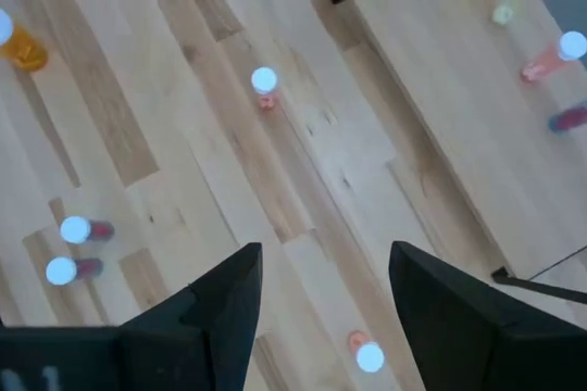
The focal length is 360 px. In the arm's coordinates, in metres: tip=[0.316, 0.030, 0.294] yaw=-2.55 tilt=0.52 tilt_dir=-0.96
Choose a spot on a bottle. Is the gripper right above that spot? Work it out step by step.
Bottle: at (566, 50)
Where the gripper would land: (306, 255)
Offset right in the picture: about 0.249 m
Offset up in the picture: about 0.194 m
Picture right, in the arm's axes = (cos(yaw), sin(yaw)) = (cos(-2.55), sin(-2.55)) = (-0.830, -0.558)
Picture up, in the arm's axes = (-sin(yaw), cos(yaw)) = (0.558, -0.830)
Move = offset right * picture right + offset up * picture up = 0.249 * (-0.830, -0.558) + 0.194 * (0.558, -0.830) = (-0.098, -0.300) m
Goal = tip + move = (0.316, 0.030) + (-0.098, -0.300) = (0.218, -0.270) m
Distance to move = sqrt((-0.098)^2 + (-0.300)^2) = 0.316 m
Lined up (within 0.02 m)? 0.316 >= 0.02, so no
